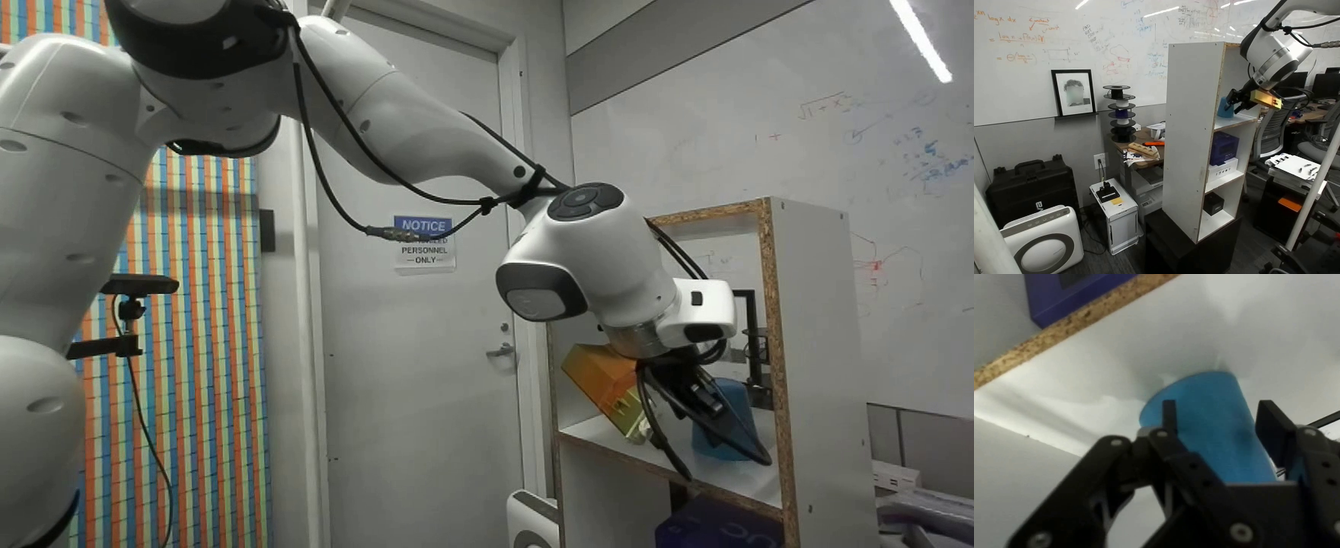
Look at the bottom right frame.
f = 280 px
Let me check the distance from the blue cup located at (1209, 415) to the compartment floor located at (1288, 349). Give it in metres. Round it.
It comes to 0.08 metres.
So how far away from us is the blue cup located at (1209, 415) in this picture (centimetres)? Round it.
Around 17 centimetres.
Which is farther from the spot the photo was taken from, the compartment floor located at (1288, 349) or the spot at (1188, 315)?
The compartment floor located at (1288, 349), by depth.
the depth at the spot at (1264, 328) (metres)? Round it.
Depth: 0.17 metres.
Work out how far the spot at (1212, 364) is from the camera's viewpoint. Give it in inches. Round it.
7 inches.
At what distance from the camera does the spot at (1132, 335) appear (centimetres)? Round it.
15 centimetres from the camera.
